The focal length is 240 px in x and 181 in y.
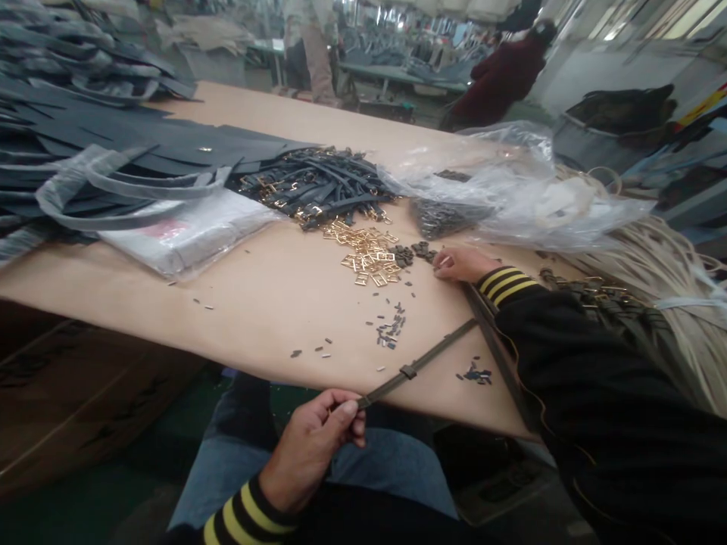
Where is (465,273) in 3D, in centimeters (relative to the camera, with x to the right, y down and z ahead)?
(14.1, 0.3, 33.1)

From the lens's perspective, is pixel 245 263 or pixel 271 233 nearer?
pixel 245 263

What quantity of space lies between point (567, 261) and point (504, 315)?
339 millimetres

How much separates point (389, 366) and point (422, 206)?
38.0 cm

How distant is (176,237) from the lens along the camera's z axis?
0.334m

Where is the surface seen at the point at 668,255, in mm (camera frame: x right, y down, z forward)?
(493, -36, 386)

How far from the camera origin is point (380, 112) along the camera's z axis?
1850mm

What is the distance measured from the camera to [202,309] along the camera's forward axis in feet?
1.018

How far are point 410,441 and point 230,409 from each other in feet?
1.329

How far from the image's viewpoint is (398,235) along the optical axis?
472 millimetres

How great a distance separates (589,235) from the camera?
38.4cm

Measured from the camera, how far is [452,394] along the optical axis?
27.5 cm

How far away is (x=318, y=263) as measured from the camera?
39.4 centimetres

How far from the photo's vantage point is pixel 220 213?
38.3 centimetres

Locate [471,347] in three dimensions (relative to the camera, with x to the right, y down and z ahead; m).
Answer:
(0.147, 0.134, 0.321)

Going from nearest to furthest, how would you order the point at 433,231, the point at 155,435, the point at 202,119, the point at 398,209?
the point at 433,231 < the point at 398,209 < the point at 155,435 < the point at 202,119

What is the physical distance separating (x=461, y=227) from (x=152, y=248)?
521 mm

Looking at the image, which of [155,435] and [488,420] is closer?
[488,420]

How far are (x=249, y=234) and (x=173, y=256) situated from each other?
0.405 ft

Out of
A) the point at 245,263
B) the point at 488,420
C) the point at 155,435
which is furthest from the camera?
the point at 155,435

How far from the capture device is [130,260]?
1.134 feet

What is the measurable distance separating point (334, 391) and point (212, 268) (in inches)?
11.34

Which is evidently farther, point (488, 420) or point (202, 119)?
point (202, 119)
